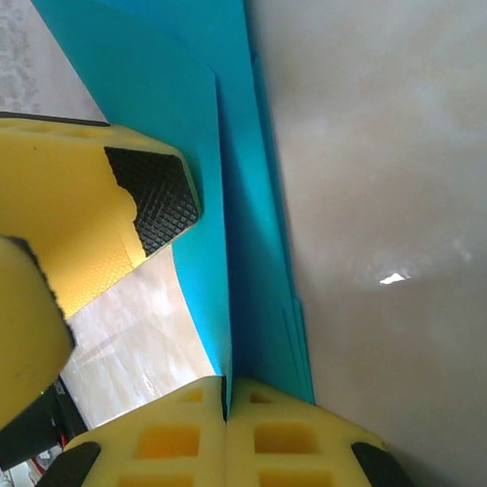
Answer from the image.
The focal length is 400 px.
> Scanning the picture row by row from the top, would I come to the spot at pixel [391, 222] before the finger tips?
yes
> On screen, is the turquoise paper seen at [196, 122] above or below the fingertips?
above
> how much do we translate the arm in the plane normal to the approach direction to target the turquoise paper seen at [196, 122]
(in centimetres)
0.6 cm left, 6.1 cm up
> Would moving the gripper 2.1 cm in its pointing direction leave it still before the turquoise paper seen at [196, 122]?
no
